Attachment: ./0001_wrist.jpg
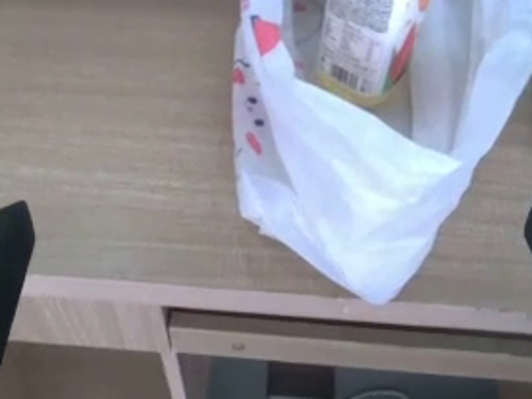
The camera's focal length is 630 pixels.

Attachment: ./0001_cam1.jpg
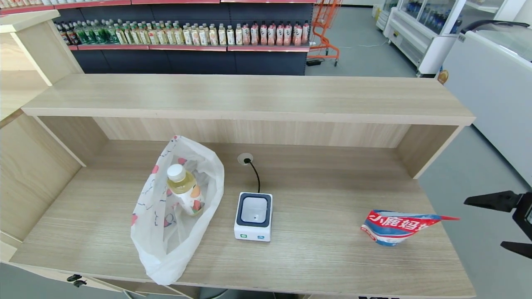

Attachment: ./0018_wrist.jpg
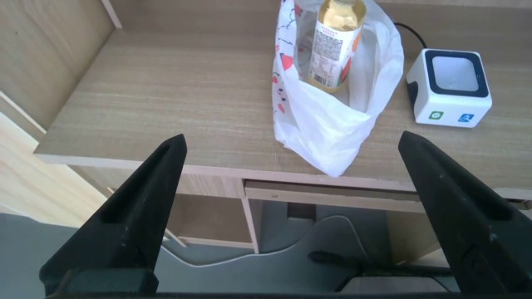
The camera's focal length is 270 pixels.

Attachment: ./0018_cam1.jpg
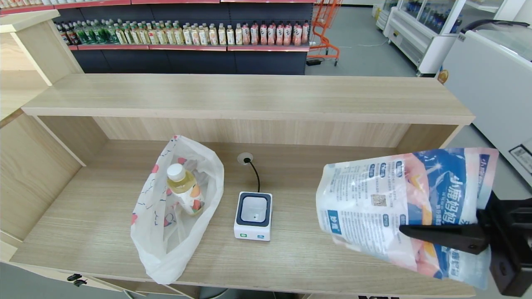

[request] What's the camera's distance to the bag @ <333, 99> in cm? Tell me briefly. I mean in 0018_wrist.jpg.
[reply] It's roughly 29.5 centimetres from the lens.
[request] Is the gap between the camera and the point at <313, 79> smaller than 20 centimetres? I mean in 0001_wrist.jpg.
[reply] no
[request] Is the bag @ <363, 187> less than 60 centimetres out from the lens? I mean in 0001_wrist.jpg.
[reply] yes
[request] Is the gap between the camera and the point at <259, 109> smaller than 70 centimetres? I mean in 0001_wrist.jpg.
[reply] yes
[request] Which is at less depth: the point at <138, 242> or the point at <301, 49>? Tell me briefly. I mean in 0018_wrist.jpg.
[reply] The point at <138, 242> is closer.
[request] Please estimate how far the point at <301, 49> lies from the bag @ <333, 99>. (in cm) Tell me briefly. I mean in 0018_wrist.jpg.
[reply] Best guess: 26.2 centimetres.
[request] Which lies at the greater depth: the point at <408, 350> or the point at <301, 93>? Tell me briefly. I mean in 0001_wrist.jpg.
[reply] Looks like the point at <408, 350>.
